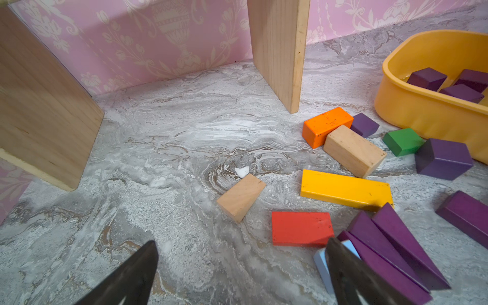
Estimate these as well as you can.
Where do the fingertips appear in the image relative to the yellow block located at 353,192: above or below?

below

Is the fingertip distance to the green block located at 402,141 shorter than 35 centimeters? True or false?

true

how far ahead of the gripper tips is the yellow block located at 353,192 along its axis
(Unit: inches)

approximately 3.4 inches

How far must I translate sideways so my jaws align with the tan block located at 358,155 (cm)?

right 13.4 centimeters

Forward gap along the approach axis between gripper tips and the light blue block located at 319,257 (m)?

approximately 0.032 meters

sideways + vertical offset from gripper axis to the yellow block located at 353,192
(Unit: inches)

right 4.8 inches; down 1.4 inches

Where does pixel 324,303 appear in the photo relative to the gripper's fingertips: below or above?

below

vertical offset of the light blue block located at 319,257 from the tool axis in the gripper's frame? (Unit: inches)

down 2.4 inches

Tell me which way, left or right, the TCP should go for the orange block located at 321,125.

right

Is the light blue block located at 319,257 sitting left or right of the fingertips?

right

